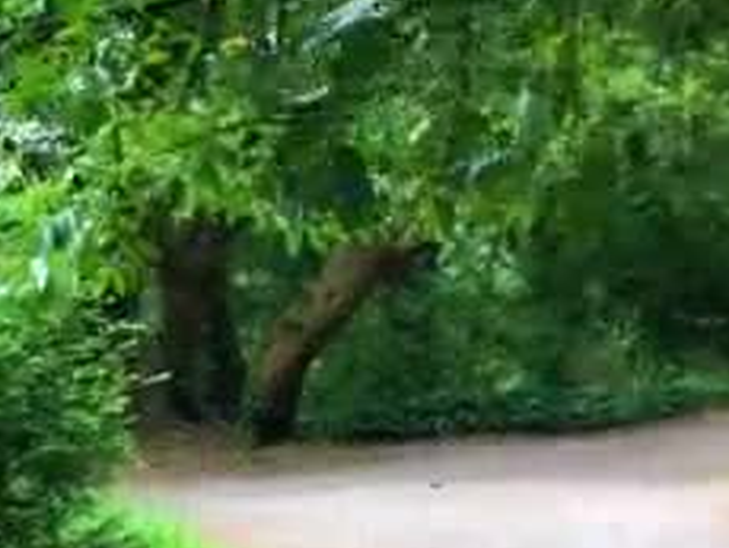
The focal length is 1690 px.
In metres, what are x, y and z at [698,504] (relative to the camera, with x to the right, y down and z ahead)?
(2.49, 1.74, 13.23)

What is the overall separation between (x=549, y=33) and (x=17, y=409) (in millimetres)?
5385

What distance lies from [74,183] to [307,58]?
2.16 metres

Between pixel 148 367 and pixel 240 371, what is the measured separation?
1177mm

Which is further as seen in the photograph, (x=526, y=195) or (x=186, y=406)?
(x=186, y=406)

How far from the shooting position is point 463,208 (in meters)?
4.74

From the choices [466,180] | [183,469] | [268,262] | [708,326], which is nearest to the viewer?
[466,180]

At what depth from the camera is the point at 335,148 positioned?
2944 mm

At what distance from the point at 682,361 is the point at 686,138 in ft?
55.9

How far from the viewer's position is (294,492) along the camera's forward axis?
14935 millimetres

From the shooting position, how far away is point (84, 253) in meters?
4.46

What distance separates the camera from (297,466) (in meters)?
17.3

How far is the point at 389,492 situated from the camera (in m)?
14.5

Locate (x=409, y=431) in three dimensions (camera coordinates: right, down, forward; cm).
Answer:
(49, 179, 1956)

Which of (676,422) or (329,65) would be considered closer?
(329,65)

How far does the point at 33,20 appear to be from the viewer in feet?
9.91

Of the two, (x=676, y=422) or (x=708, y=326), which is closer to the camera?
(x=676, y=422)

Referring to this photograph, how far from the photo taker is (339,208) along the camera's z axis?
9.58 feet

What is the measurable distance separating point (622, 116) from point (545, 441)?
45.7 ft

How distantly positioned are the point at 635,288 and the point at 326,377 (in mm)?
6567

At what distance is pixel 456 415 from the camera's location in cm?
1988

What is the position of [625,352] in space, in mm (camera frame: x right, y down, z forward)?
(3571, 1075, 24097)

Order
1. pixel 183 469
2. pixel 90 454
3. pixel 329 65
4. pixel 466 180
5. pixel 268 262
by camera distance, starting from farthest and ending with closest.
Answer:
pixel 268 262, pixel 183 469, pixel 90 454, pixel 466 180, pixel 329 65
